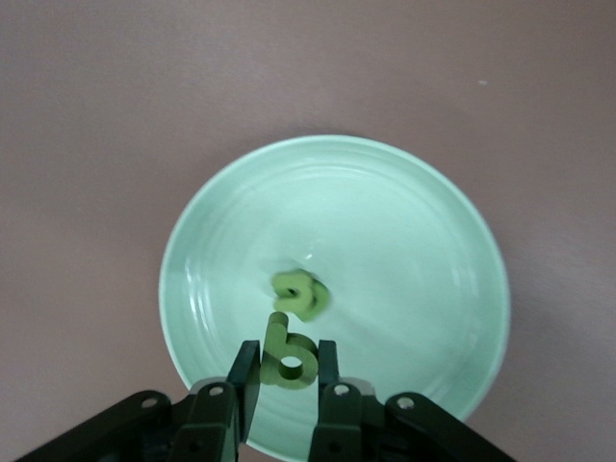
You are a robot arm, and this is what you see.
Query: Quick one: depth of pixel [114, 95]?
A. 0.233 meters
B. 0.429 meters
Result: A.
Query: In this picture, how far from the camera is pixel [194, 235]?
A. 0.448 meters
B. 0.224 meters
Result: B.
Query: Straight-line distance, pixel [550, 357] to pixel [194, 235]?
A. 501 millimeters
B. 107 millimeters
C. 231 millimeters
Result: C.
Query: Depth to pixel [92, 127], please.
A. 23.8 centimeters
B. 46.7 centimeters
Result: A.
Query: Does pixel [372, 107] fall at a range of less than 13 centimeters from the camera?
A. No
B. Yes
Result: A.
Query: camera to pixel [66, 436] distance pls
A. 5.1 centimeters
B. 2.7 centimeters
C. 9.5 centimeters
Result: C.
